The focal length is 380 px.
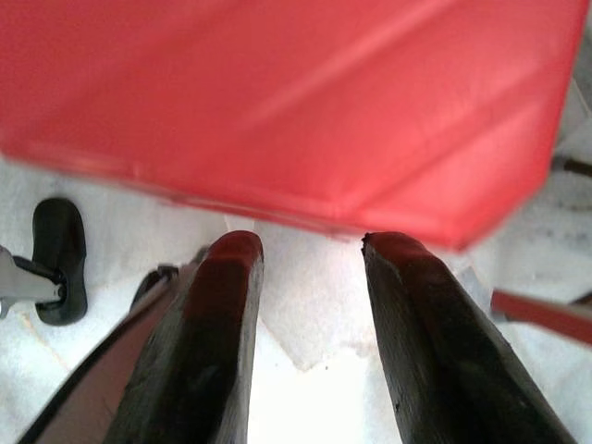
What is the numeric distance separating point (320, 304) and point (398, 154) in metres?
0.487

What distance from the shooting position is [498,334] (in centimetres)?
6.1

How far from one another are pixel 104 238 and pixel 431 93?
0.568 meters

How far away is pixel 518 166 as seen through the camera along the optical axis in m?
0.165

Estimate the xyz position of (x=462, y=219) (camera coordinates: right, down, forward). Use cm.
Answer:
(7.6, 0.0, 16.7)

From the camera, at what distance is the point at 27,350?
0.599 meters

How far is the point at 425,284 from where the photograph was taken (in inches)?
2.69

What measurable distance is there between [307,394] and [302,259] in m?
0.233

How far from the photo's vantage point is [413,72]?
16.1cm

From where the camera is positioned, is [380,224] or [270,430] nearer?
[380,224]

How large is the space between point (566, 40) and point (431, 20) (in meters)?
0.060

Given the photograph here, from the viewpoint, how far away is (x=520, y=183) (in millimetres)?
167

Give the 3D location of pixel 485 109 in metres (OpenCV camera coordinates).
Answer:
(0.084, -0.048, 0.163)

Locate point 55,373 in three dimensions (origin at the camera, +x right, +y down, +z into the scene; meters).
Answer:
(-0.385, 0.249, 0.604)

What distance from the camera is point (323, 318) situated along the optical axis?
62.3 cm

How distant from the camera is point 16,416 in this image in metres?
0.607

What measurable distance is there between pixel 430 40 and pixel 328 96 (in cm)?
5.0

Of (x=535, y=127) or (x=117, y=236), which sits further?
(x=117, y=236)

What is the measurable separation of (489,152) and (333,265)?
1.525ft

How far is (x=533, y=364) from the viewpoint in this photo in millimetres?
657
